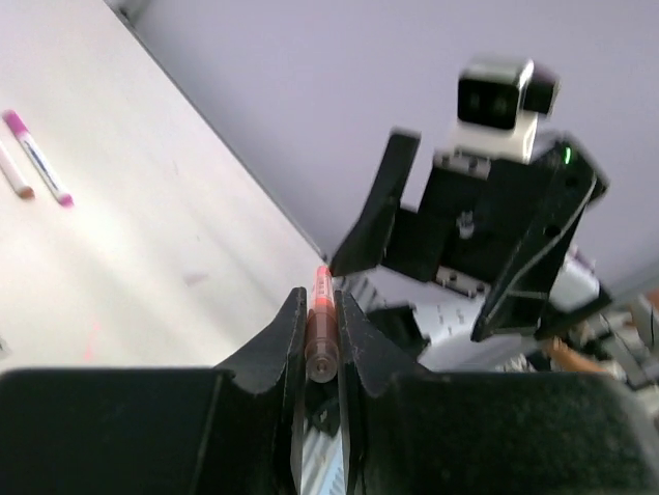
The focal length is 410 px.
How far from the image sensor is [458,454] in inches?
1.18

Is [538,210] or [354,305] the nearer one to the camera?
[354,305]

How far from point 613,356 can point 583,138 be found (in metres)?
0.455

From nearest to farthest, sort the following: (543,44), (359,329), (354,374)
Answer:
(354,374) → (359,329) → (543,44)

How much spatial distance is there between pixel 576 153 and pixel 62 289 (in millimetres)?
446

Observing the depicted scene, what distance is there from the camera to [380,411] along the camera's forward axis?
1.73 inches

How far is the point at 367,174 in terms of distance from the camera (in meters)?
0.795

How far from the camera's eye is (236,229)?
2.050 feet

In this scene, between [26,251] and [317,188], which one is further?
[317,188]

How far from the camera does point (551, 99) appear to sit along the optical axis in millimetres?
250

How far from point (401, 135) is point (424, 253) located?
84mm

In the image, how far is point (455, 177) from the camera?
28.5cm

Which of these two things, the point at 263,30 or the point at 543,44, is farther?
the point at 263,30

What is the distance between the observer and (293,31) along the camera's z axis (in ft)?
2.477

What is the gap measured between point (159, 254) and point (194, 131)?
12.27 inches

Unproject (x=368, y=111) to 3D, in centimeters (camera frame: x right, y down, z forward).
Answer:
(7.3, -25.5, 75.9)

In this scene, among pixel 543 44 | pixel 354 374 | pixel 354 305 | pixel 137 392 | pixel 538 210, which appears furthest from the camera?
pixel 543 44

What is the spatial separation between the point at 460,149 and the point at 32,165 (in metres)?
0.428

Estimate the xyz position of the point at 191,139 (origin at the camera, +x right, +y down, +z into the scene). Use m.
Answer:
(-0.234, -0.182, 0.683)

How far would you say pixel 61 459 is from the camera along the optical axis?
3.0 centimetres

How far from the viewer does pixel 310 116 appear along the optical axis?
2.605ft

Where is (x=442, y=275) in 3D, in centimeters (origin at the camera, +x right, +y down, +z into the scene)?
(8.1, 2.0, 28.8)

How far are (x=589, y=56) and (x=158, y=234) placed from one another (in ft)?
2.307
